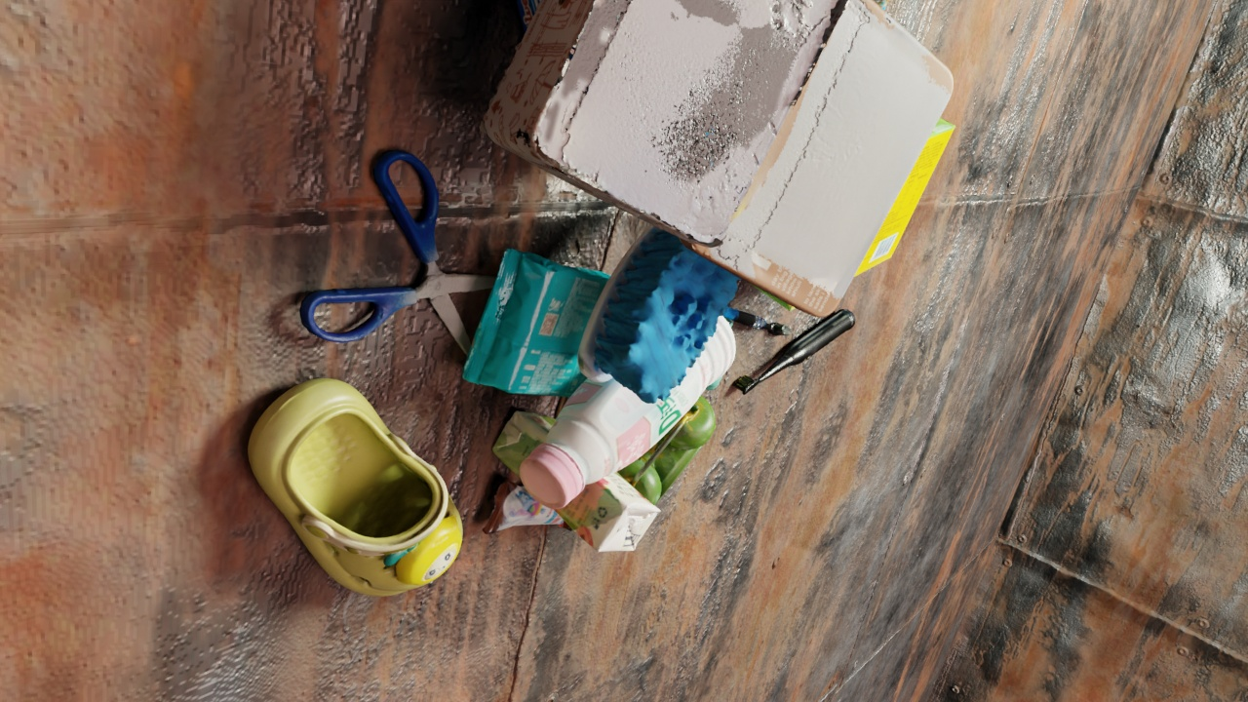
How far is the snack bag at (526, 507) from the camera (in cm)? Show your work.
Opposite edges: (483, 529), (563, 520)
Physical size ≈ 6.4 cm
Size in the image = √((563 − 483)² + (529 − 520)²) = 81 px
Focal length ≈ 890 px
Distance = focal length × physical size ÷ size in the image = 890 × 6.4 ÷ 81 = 70.3 cm
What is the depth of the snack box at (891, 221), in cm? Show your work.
Opposite edges: (771, 300), (954, 127)
Physical size ≈ 23.9 cm
Size in the image = √((954 − 771)² + (300 − 127)²) = 252 px
Distance = focal length × physical size ÷ size in the image = 890 × 23.9 ÷ 252 = 84.4 cm
